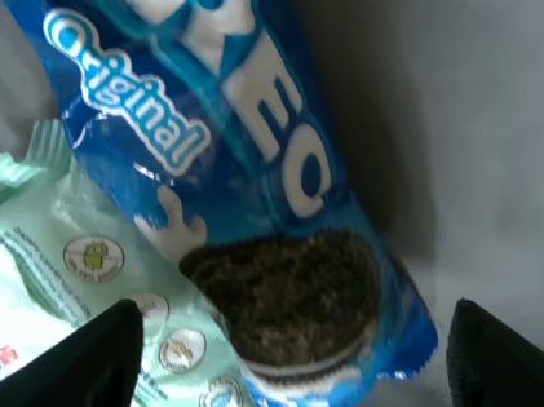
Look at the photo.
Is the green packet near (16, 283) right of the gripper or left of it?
Left.
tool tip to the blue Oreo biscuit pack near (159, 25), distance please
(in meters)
0.069 m.
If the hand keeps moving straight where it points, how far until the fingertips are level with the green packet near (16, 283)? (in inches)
0.6 in.
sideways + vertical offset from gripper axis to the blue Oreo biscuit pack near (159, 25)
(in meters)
0.025 m to the left, then 0.063 m up.
